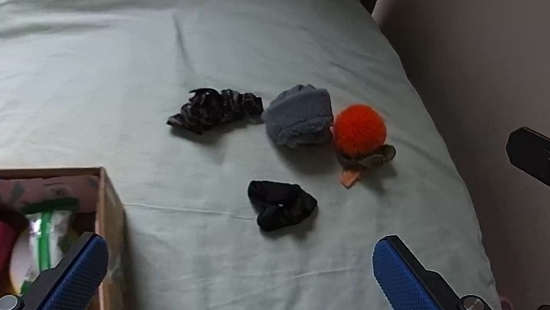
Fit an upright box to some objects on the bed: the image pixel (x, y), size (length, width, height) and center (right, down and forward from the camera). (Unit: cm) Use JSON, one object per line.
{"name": "black scrunchie", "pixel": [279, 205], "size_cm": [7.6, 4.8, 2.8], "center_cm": [0.9, 5.9, 35.2]}
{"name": "gray fabric hat", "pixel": [300, 115], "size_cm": [7.5, 6.0, 6.7], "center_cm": [2.7, -3.8, 38.9]}
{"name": "orange pom-pom", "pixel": [359, 131], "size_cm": [6.3, 5.9, 5.7], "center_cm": [10.5, -2.2, 40.4]}
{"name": "black scrunchie", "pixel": [207, 108], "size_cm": [12.0, 4.2, 4.0], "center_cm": [-7.5, -5.9, 39.4]}

